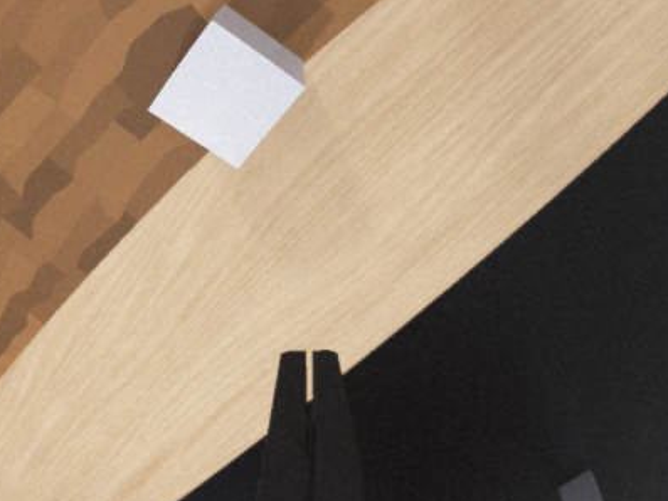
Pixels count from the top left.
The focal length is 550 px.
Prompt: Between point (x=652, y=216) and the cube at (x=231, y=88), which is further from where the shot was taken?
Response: Point (x=652, y=216)

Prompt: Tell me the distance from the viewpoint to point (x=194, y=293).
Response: ~29.0 cm

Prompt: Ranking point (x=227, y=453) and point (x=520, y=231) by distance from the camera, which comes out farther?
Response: Point (x=520, y=231)

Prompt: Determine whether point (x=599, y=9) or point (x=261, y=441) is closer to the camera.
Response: Point (x=599, y=9)

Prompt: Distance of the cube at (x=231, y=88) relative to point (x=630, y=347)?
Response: ~173.2 cm

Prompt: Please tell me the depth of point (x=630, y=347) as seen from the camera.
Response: ~156.4 cm

